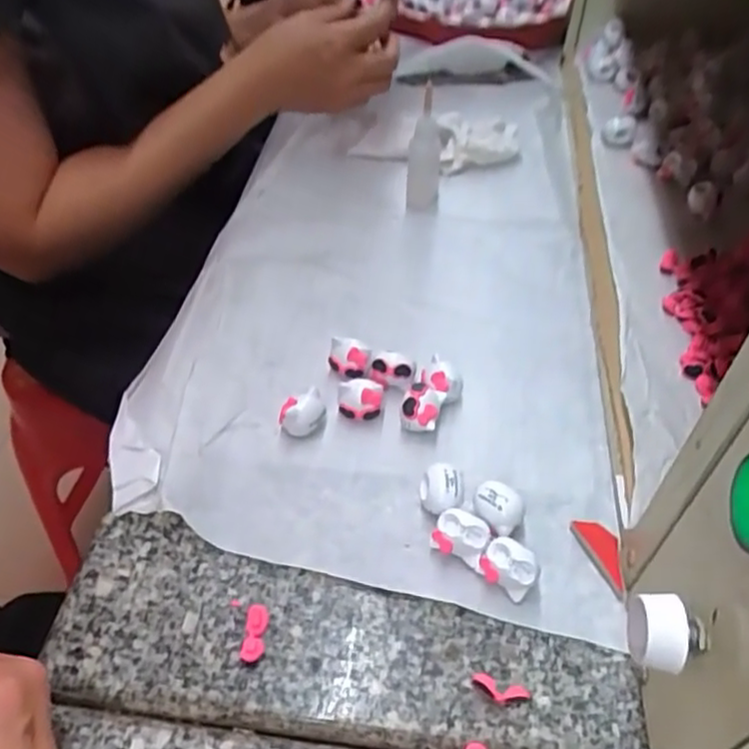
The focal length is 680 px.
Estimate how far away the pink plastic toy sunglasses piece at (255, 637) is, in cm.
30.3
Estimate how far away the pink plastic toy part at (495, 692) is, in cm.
28.7
